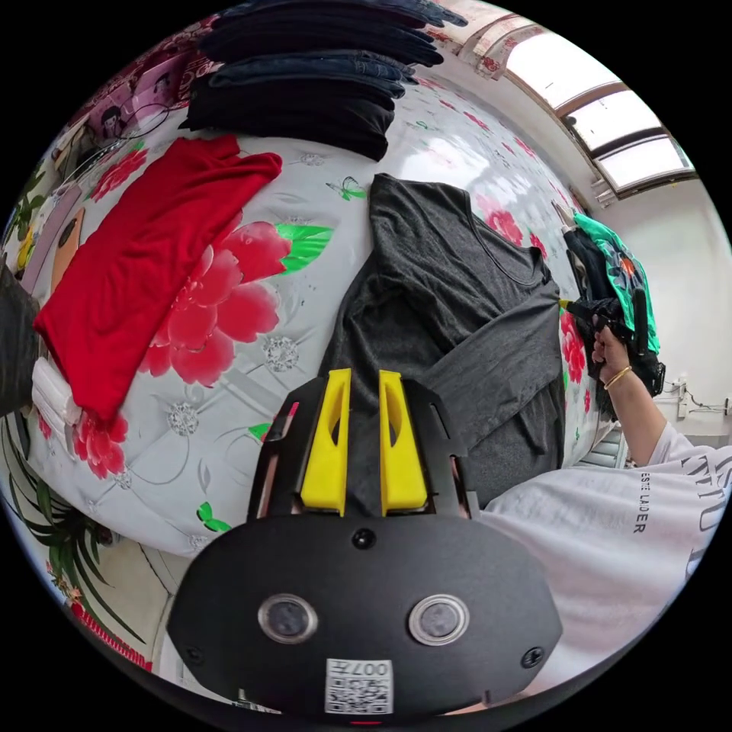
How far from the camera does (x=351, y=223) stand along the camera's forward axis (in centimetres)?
22.3

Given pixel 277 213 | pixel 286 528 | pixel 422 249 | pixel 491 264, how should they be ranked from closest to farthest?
pixel 286 528, pixel 277 213, pixel 422 249, pixel 491 264

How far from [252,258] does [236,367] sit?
11.2 centimetres

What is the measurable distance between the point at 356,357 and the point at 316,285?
85mm

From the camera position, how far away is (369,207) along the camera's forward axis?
0.763 ft

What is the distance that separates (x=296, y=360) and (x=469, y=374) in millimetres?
204

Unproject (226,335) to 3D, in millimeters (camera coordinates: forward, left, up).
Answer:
(176, 134, 34)

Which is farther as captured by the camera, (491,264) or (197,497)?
(491,264)

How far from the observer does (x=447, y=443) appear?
0.257ft

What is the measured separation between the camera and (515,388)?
0.284 metres

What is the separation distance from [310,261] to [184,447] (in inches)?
9.03

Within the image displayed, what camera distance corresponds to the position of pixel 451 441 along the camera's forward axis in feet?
0.259

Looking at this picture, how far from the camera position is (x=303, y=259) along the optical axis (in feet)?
0.663

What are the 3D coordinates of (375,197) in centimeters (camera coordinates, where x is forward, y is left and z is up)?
(22.3, -1.0, 22.5)

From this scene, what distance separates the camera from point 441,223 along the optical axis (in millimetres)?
272

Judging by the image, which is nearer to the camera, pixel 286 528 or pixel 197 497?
pixel 286 528

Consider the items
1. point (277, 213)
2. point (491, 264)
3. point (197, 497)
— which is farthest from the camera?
point (491, 264)

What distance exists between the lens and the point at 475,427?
0.258 m

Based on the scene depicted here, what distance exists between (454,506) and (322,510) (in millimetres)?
43

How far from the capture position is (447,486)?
6.4 cm

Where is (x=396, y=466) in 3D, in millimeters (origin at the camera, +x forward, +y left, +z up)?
(71, -10, -33)

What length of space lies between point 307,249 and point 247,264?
2.58 inches
